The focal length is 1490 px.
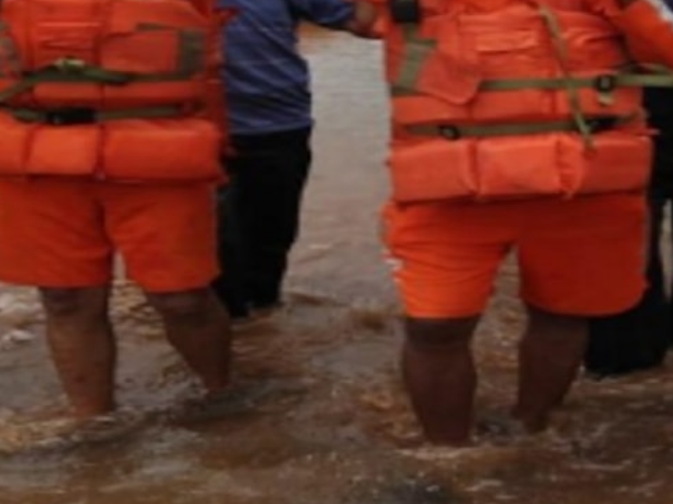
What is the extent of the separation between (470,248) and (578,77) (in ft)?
1.64

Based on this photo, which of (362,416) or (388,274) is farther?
(388,274)

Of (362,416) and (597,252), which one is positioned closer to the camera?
(597,252)

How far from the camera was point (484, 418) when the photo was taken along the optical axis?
4.34 metres

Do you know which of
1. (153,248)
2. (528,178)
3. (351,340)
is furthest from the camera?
(351,340)

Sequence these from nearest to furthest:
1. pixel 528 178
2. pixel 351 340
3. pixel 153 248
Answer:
1. pixel 528 178
2. pixel 153 248
3. pixel 351 340

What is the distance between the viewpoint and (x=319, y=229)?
281 inches

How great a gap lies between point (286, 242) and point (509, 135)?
2082 millimetres

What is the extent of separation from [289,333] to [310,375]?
499 mm

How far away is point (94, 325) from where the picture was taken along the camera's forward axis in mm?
4365

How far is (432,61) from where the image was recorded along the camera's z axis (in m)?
3.61

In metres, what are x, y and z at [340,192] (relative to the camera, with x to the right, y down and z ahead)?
(0.02, -0.32, 7.98)

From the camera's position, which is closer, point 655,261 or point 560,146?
point 560,146

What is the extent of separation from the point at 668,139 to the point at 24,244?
1.87 m

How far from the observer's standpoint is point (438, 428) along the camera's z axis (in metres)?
4.03

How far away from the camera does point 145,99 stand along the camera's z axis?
13.2ft

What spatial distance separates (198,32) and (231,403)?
1.27 meters

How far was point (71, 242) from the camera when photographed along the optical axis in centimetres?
417

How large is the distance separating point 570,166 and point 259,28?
6.15 feet

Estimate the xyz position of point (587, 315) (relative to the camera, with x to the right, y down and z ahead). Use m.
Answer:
(0.65, 0.17, 3.84)

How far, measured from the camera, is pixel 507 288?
6.11 m

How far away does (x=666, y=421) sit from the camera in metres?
4.32

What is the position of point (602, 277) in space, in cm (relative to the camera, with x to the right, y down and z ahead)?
(67, 7, 375)
